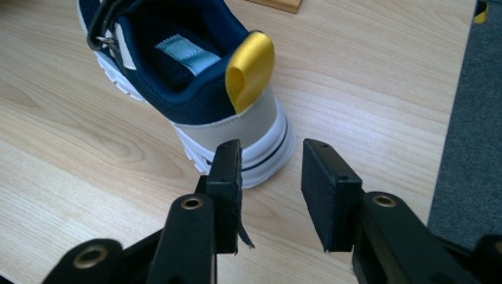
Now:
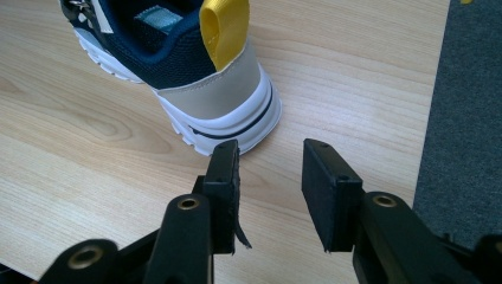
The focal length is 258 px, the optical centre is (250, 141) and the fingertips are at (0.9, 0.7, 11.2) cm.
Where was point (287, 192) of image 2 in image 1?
[295, 226]
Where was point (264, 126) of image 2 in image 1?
[278, 159]
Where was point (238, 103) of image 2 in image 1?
[254, 140]
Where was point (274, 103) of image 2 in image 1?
[288, 138]
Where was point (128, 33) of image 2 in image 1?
[150, 69]
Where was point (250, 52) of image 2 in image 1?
[270, 94]
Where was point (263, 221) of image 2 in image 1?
[270, 255]
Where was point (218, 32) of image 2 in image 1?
[242, 84]
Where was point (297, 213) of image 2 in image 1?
[305, 248]
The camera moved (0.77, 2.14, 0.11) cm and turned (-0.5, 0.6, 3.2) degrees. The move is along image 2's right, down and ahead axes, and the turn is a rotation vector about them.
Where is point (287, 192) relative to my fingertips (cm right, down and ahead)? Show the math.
In image 1: (295, 226)
Lens distortion: small
With the camera's turn undone = (295, 226) rotated by (0.5, -0.6, -3.2) degrees = (297, 221)
Shift in y = 221 - 192 = 29 px
Pixels from centre = 221 - 141 = 80 px
Depth = (focal length * move down - pixels from centre * move ahead) / shift = (258 * 2.14 - 80 * 0.11) / 29 = (552.12 - 8.8) / 29 = 543.32 / 29 = 18.7 cm
Right of the camera = (x - centre x) * depth / focal length = (287 - 250) * 18.7 / 258 = 2.7 cm
Down from the camera = (y - centre y) * depth / focal length = (192 - 141) * 18.7 / 258 = 3.7 cm
From the fingertips = (right, down, depth) - fingertips = (2.7, 3.7, 18.7) - (0.9, 0.7, 11.2) = (1.8, 3.0, 7.5) cm
Between the fingers? no
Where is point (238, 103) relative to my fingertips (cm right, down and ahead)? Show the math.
In image 1: (254, 140)
Lens distortion: small
With the camera's turn undone = (254, 140) rotated by (0.5, -0.6, -3.2) degrees = (251, 138)
Shift in y = 138 - 103 = 35 px
Pixels from centre = 138 - 141 = -3 px
Depth = (focal length * move down - pixels from centre * move ahead) / shift = (258 * 2.14 - (-3) * 0.11) / 35 = (552.12 - (-0.33)) / 35 = 552.45 / 35 = 15.8 cm
Right of the camera = (x - centre x) * depth / focal length = (238 - 250) * 15.8 / 258 = -0.7 cm
Down from the camera = (y - centre y) * depth / focal length = (103 - 141) * 15.8 / 258 = -2.3 cm
From the fingertips = (right, down, depth) - fingertips = (-0.7, -2.3, 15.8) - (0.9, 0.7, 11.2) = (-1.6, -3.0, 4.6) cm
Between the fingers? no
